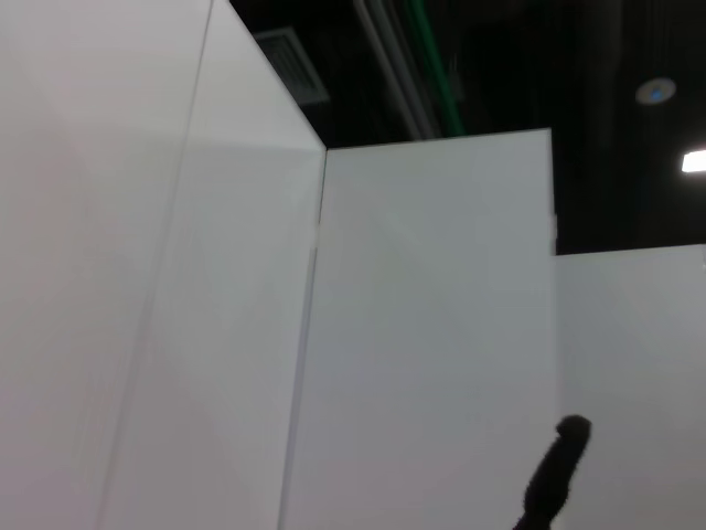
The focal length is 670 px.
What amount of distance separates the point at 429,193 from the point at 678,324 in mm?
720

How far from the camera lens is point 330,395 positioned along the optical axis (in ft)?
3.46

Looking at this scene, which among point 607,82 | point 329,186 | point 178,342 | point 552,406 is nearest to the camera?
point 178,342

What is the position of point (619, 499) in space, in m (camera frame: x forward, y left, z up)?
(1.375, -0.554, -0.469)

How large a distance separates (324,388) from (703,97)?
402.8cm

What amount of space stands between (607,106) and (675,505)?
3.37 meters

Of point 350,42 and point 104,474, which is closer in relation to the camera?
point 104,474

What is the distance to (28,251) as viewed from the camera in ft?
1.86

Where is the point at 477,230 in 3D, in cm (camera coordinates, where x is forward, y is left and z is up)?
(111.1, -21.7, 6.3)

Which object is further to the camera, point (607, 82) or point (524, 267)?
point (607, 82)

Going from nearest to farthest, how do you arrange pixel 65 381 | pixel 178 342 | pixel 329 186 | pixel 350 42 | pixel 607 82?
pixel 65 381 → pixel 178 342 → pixel 329 186 → pixel 350 42 → pixel 607 82

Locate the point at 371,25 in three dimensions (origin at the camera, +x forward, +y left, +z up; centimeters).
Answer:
(284.7, -10.8, 102.0)

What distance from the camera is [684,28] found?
3.66 metres

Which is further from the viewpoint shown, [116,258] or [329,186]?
[329,186]

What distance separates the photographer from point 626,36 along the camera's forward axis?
369.2 centimetres

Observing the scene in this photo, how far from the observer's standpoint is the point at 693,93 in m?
4.14

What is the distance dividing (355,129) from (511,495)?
315.4 cm

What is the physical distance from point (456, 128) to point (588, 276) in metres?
2.32

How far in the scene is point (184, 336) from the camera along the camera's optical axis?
782 millimetres

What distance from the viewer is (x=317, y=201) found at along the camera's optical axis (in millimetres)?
1221

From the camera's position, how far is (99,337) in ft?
2.12

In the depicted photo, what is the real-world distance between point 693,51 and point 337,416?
3.71 m

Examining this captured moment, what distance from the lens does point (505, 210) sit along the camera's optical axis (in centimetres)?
111.3
